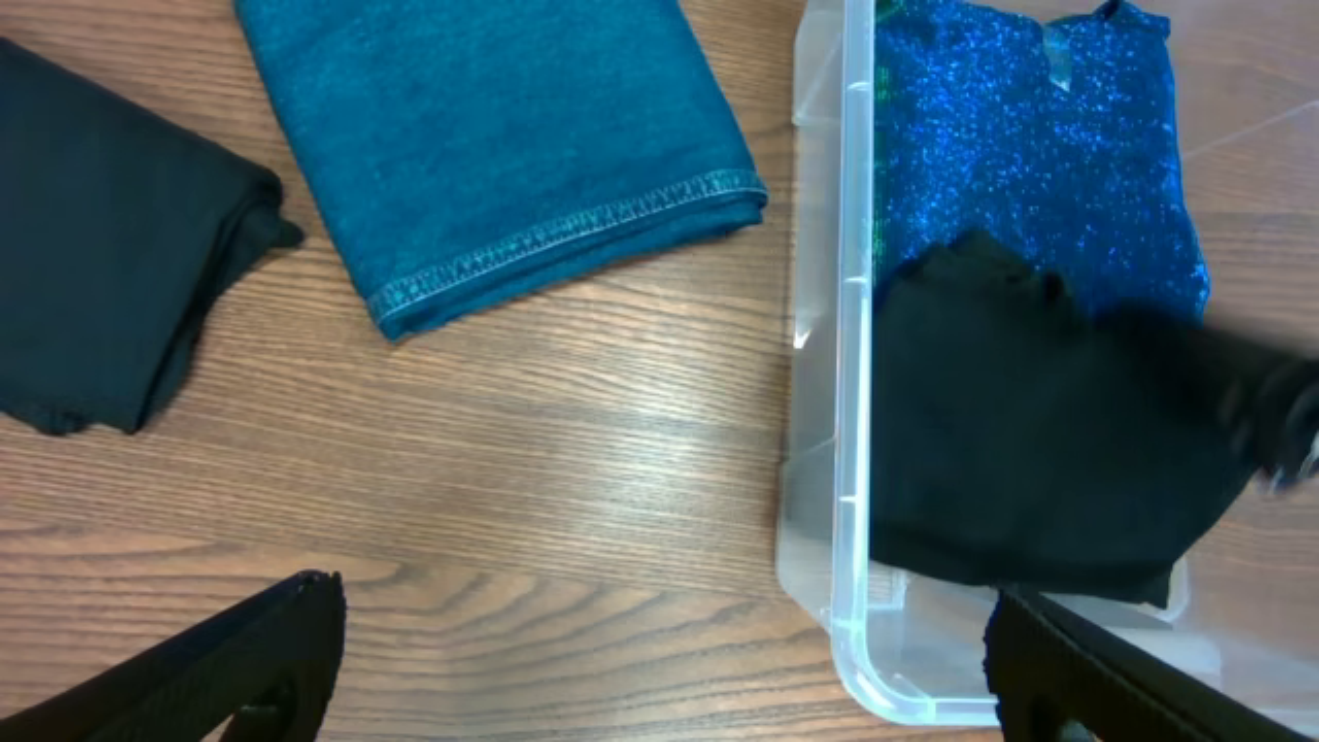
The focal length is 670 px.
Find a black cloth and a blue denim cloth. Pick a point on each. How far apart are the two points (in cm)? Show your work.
Black cloth: at (139, 209), depth: about 30.7 cm
Blue denim cloth: at (516, 137), depth: about 32.4 cm
Offset in the image plane: about 17.6 cm
Depth offset = 32.4 - 30.7 = 1.7 cm
Straight-line distance = sqrt(offset in the image plane^2 + depth offset^2) = sqrt(17.6^2 + 1.7^2) = 17.7 cm
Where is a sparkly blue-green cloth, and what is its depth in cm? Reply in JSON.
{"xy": [1023, 106], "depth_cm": 38.7}
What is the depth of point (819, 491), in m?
0.273
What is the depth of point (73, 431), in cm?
32.1
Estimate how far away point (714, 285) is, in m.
0.383
